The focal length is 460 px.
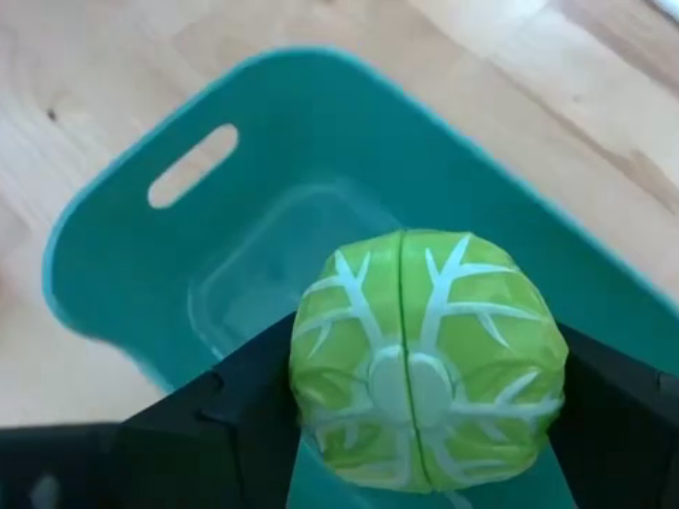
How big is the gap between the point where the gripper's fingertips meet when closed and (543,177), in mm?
108

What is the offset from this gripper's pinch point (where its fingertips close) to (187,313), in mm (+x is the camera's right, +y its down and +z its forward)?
(-74, 1, 58)

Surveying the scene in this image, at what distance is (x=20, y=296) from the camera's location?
0.184m

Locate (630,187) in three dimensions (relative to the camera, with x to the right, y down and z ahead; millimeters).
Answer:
(118, -27, 174)

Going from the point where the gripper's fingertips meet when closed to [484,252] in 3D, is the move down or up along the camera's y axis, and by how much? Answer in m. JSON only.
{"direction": "up", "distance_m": 0.021}

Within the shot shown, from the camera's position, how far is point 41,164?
20.2 centimetres

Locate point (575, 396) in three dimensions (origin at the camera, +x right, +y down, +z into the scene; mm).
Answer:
(43, 26, 79)

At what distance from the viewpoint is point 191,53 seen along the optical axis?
214 millimetres

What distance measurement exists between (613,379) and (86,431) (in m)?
0.071

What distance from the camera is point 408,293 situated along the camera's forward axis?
0.078 metres

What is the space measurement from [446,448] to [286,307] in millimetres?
101

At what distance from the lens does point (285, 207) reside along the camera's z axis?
18.0 centimetres

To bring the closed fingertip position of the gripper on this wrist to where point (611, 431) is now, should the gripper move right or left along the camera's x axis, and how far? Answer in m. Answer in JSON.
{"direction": "right", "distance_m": 0.023}

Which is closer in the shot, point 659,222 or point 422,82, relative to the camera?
point 659,222

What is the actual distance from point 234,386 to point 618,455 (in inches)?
2.40

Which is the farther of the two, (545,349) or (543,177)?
(543,177)

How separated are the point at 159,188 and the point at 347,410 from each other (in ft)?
0.483

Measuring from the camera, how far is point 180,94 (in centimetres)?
20.8

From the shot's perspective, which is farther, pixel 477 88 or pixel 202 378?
pixel 477 88

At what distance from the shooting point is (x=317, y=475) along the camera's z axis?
14.9cm

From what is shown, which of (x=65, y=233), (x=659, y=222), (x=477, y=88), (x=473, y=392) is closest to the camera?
(x=473, y=392)

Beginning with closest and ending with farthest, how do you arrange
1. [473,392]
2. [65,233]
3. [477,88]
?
[473,392], [65,233], [477,88]

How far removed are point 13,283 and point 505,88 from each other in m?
0.213

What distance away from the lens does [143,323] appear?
15.0cm

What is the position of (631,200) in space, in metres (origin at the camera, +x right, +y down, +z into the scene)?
(0.117, -0.022, 0.173)

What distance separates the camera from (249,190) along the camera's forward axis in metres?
0.175

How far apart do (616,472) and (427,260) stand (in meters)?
0.046
